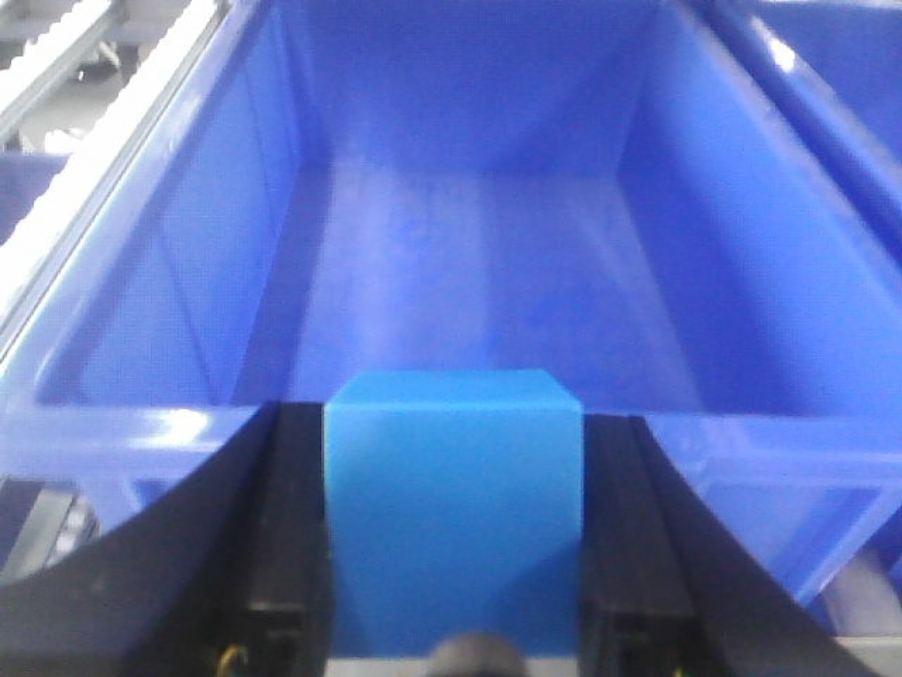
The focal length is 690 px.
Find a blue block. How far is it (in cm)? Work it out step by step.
Position in the image: (455, 466)
Edge pixels: (453, 371), (453, 632)
Size in pixels = 632 - 371 = 261 px
Actual size ≈ 3.7 cm
Distance = focal length * actual size / size in pixels = 690 * 3.7 / 261 = 9.8 cm
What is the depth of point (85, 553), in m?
0.072
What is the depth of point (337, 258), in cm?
56.7
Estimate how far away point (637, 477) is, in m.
0.099
